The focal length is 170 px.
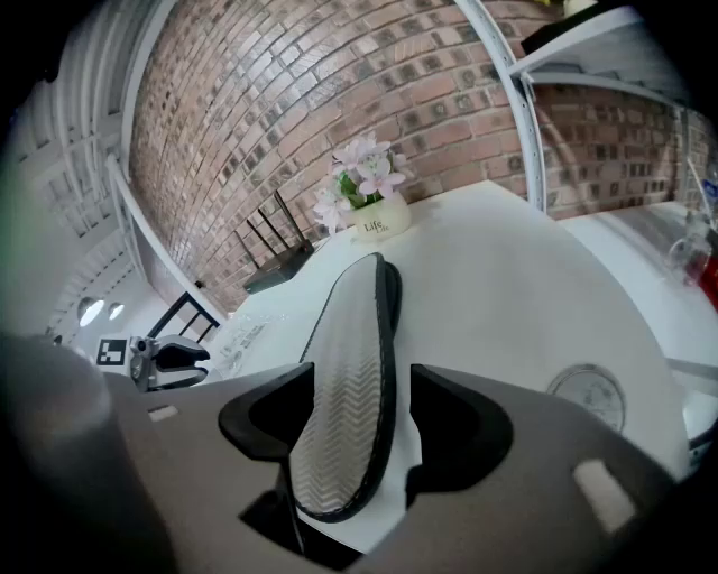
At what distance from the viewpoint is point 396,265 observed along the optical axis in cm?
26.1

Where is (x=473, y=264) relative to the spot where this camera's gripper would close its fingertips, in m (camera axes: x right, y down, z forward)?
(0.145, -0.072, 0.079)

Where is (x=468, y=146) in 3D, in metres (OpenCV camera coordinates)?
(0.273, -0.339, 0.322)

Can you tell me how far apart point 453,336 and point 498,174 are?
0.484m

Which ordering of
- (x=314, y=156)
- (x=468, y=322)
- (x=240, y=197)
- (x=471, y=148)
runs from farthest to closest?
(x=240, y=197)
(x=314, y=156)
(x=471, y=148)
(x=468, y=322)

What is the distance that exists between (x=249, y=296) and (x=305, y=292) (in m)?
0.341

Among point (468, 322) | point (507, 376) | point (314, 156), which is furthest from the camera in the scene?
point (314, 156)

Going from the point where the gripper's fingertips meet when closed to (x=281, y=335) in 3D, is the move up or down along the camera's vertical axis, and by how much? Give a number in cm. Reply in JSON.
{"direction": "down", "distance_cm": 4.2}

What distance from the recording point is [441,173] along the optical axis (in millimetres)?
389

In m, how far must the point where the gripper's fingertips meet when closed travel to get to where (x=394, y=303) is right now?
0.106

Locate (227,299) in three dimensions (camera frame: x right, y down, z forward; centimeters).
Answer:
(-122.9, 19.1, 131.1)

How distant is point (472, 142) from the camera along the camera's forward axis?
0.313 m

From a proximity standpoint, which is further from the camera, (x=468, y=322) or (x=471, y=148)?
(x=471, y=148)

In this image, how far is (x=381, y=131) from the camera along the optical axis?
360 mm

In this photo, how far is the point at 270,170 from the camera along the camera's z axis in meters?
0.498

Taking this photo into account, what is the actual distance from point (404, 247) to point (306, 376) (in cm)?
25.9

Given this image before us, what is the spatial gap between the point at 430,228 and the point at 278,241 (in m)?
0.641

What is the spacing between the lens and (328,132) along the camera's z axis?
38.8 cm

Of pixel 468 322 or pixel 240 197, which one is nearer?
pixel 468 322

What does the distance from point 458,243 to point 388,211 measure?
14.7cm

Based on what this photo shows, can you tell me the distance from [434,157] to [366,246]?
0.306m

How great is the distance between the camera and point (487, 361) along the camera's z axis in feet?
0.344

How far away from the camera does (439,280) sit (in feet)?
0.638

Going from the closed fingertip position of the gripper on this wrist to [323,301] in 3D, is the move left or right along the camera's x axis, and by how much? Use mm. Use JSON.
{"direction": "left", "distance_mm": 57}

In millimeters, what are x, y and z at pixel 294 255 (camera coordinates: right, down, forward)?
(-194, -70, 471)

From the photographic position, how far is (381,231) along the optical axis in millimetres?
337

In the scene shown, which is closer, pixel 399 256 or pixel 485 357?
pixel 485 357
